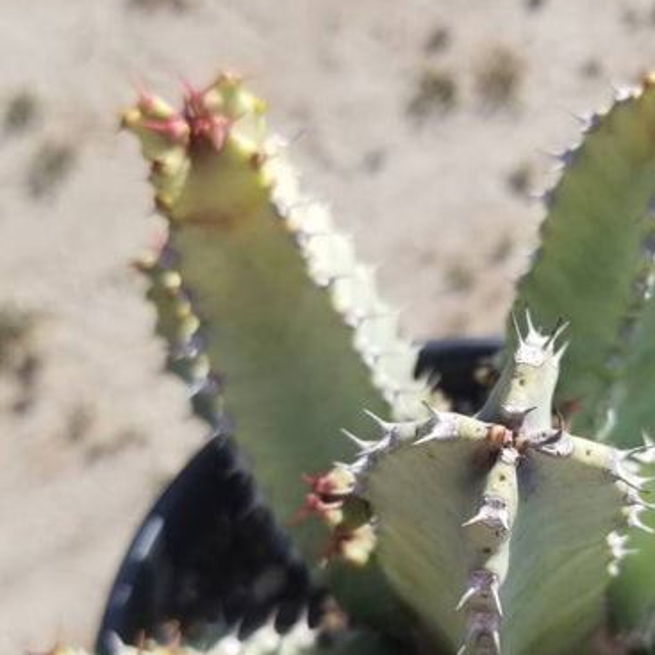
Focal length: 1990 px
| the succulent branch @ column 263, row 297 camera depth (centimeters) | 26.5 |
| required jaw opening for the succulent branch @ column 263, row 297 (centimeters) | 2.8 |
